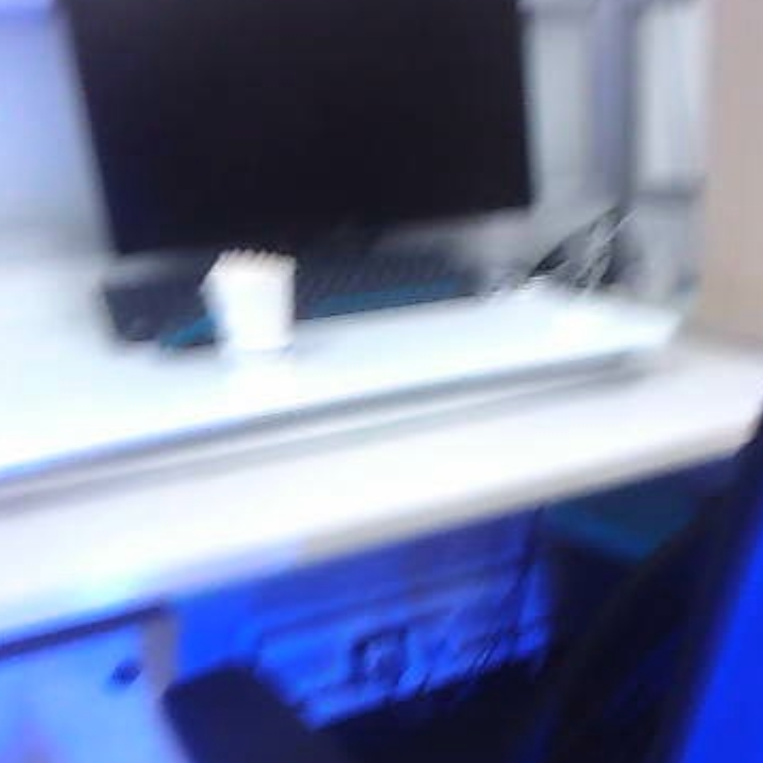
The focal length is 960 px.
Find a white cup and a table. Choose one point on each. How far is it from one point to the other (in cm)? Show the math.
White cup: pixel (252, 297), depth: about 88.1 cm
Table: pixel (177, 529), depth: about 69.3 cm
Difference in the image plane: about 20.0 cm
Depth difference = 88.1 - 69.3 = 18.8 cm
Total distance = sqrt(difference in the image plane^2 + depth difference^2) = sqrt(20.0^2 + 18.8^2) = 27.4 cm
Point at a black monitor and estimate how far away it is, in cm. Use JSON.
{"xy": [297, 90], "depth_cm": 104.7}
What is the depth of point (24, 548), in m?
0.67
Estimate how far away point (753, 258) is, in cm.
102.1
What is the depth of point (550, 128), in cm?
129.0
